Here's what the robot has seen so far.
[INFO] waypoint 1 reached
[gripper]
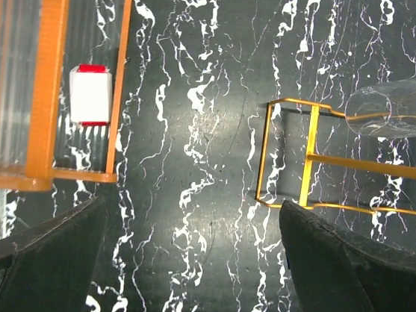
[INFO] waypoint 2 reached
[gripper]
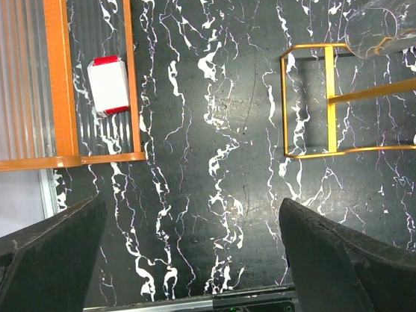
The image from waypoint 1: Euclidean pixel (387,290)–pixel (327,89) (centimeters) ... 45.5
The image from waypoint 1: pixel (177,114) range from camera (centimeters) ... 42.8
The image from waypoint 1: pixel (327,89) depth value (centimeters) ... 47.4
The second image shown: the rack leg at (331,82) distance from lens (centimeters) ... 40.7
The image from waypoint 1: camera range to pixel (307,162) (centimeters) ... 42.0
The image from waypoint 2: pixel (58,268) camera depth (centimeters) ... 9.5
